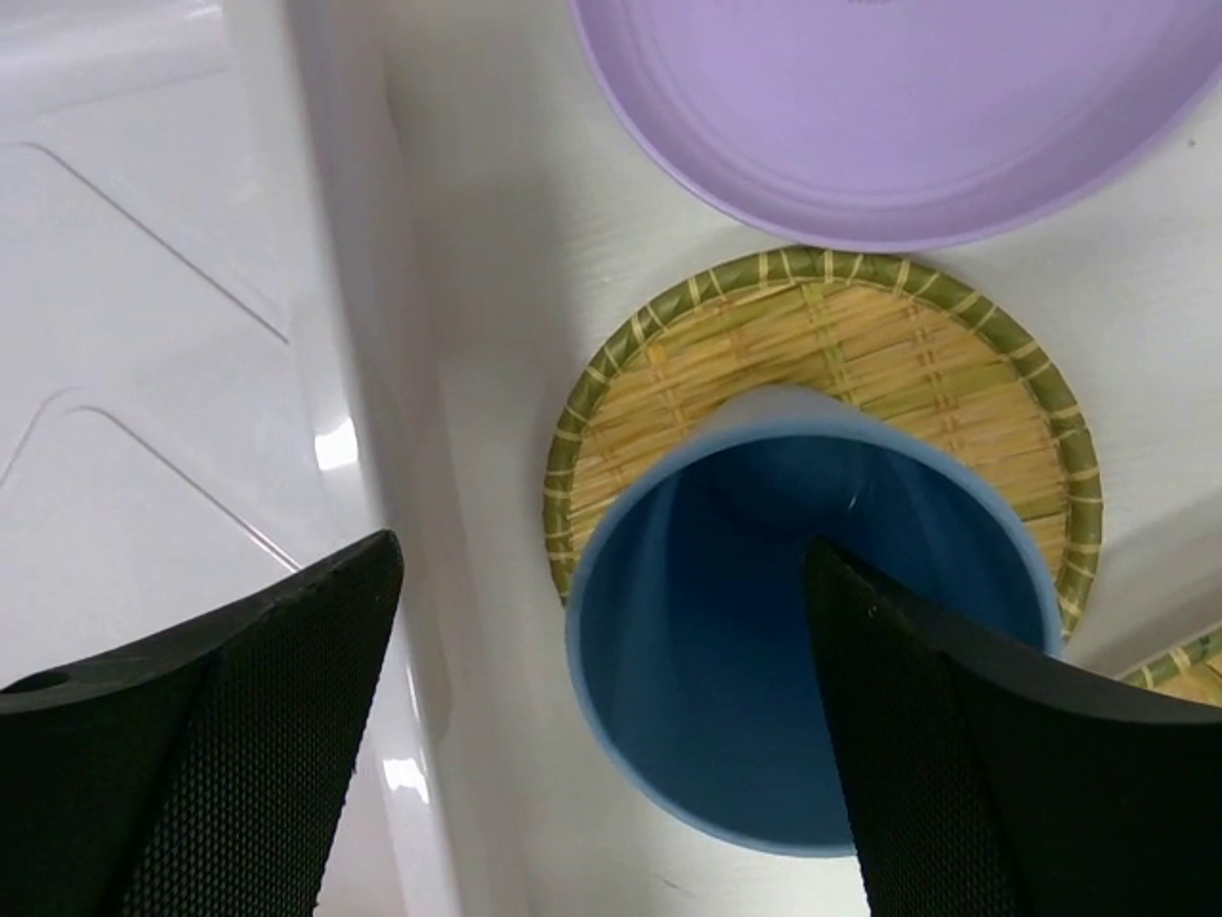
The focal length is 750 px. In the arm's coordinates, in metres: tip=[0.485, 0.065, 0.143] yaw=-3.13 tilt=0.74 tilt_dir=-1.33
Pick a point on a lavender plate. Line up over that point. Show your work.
Lavender plate: at (898, 96)
Going straight down, the gripper lands at: (598, 549)
Offset right in the image ≈ 0.066 m
Offset up in the image ≈ 0.115 m
Image right, in the arm's axes = (cos(yaw), sin(yaw)) = (cos(-3.13), sin(-3.13)) = (-1.000, -0.012)
Image up, in the arm's axes = (-sin(yaw), cos(yaw)) = (0.012, -1.000)
Move = offset right * image right + offset up * image up = 0.066 * (-1.000, -0.012) + 0.115 * (0.012, -1.000) = (-0.065, -0.116) m
Target = tip + move = (0.485, 0.065) + (-0.065, -0.116) = (0.420, -0.051) m
Distance to move = sqrt((-0.065)^2 + (-0.116)^2) = 0.133 m
Lined up already (within 0.02 m)? 0.133 >= 0.02, so no
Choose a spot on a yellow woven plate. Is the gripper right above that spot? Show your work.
Yellow woven plate: at (842, 356)
Going straight down, the gripper lands at: (598, 549)
Offset right in the image ≈ 0.052 m
Offset up in the image ≈ 0.034 m
Image right, in the arm's axes = (cos(yaw), sin(yaw)) = (cos(-3.13), sin(-3.13)) = (-1.000, -0.012)
Image up, in the arm's axes = (-sin(yaw), cos(yaw)) = (0.012, -1.000)
Move = offset right * image right + offset up * image up = 0.052 * (-1.000, -0.012) + 0.034 * (0.012, -1.000) = (-0.052, -0.035) m
Target = tip + move = (0.485, 0.065) + (-0.052, -0.035) = (0.433, 0.030) m
Distance to move = sqrt((-0.052)^2 + (-0.035)^2) = 0.063 m
Lined up (within 0.02 m)? 0.063 >= 0.02, so no
